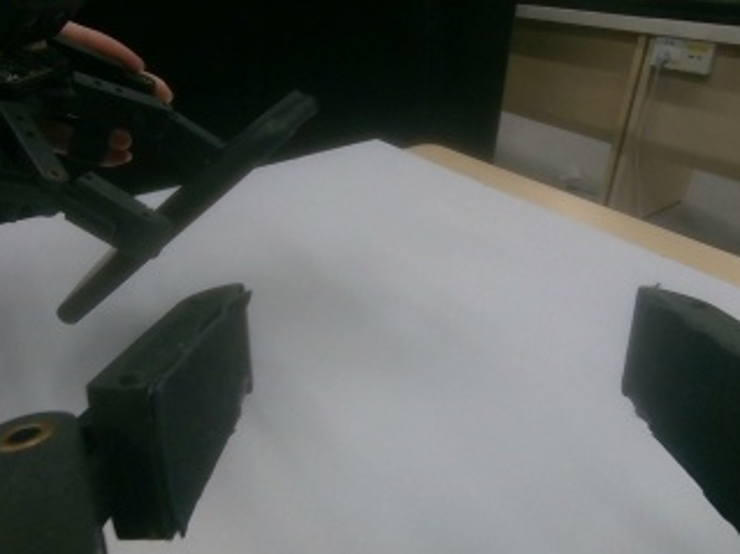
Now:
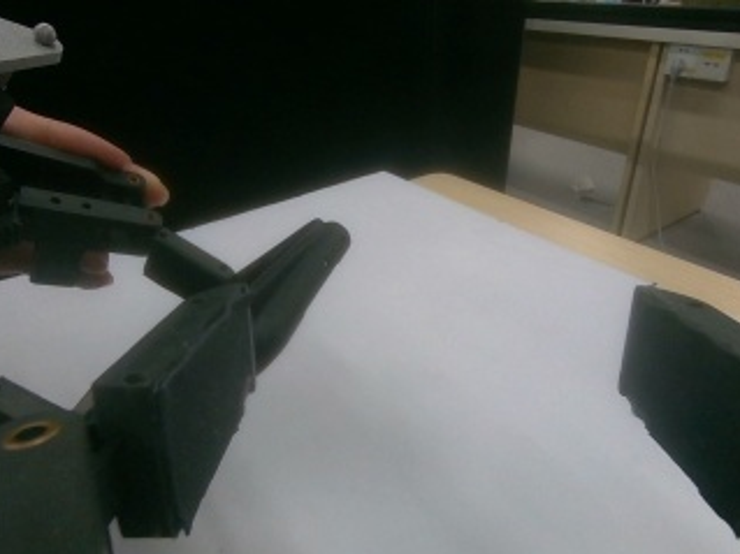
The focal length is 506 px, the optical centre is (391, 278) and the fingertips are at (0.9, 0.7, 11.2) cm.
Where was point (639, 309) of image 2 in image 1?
[576, 153]
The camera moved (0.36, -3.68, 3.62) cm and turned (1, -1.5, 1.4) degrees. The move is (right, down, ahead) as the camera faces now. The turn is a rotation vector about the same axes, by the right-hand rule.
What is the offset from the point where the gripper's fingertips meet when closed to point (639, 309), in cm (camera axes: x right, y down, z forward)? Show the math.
In image 1: (576, 153)
Lens distortion: small
With the camera's turn undone = (576, 153) rotated by (-1, 1.5, -1.4) degrees = (587, 156)
Disparity in y = 156 - 309 = -153 px
Pixels from centre = 156 - 278 = -122 px
Depth = (focal length * move down - pixels from centre * move ahead) / disparity = (506 * (-3.68) - (-122) * 3.62) / (-153) = (-1862.08 - (-441.64)) / (-153) = -1420.44 / (-153) = 9.3 cm
Right of the camera = (x - centre x) * depth / focal length = (639 - 391) * 9.3 / 506 = 4.6 cm
Down from the camera = (y - centre y) * depth / focal length = (309 - 278) * 9.3 / 506 = 0.6 cm
Offset = (right, down, depth) - fingertips = (4.6, 0.6, 9.3) - (0.9, 0.7, 11.2) = (3.7, -0.1, -1.9) cm
Is that point where the fingertips would close? maybe
